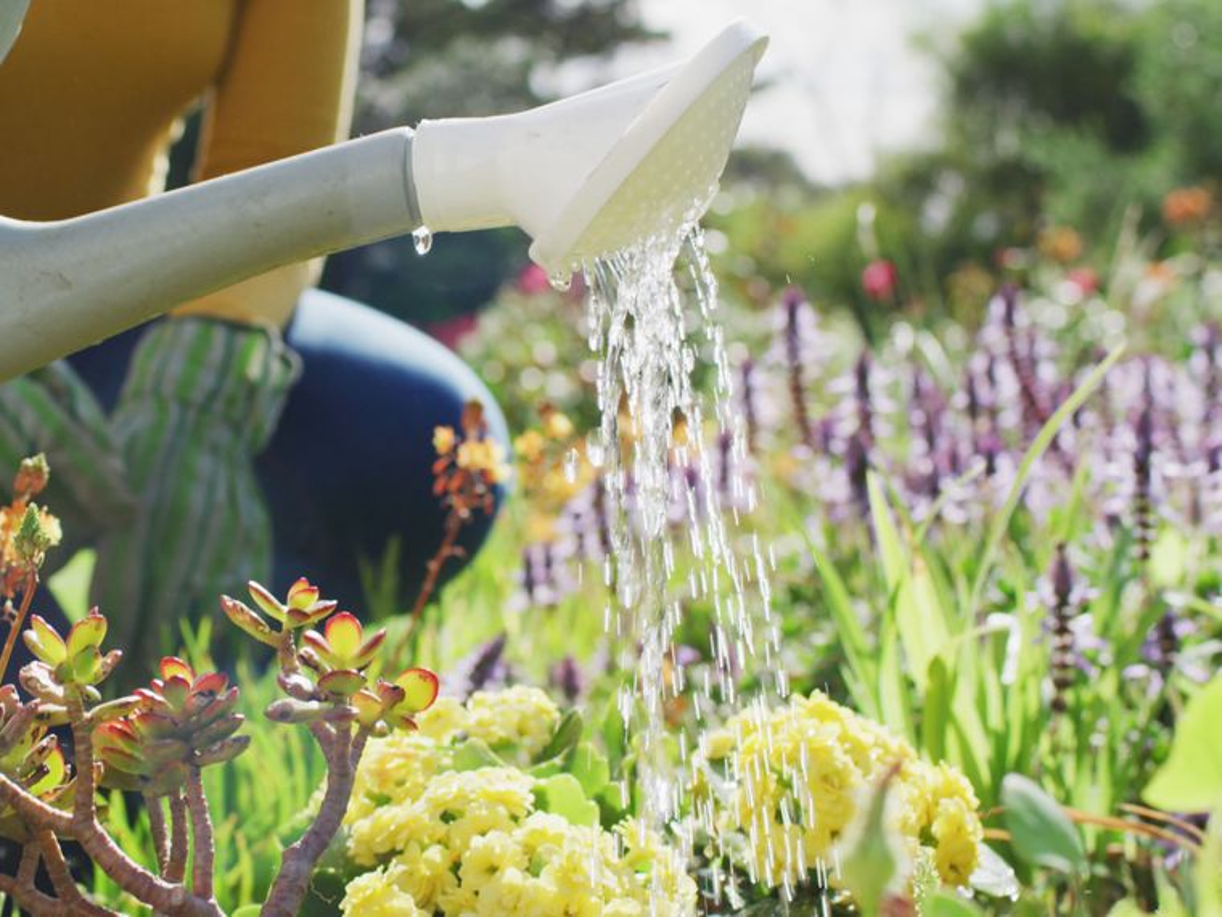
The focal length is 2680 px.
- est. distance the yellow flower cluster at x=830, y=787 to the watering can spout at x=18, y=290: 15 inches
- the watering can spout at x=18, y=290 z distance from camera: 37 inches
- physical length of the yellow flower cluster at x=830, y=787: 5 inches
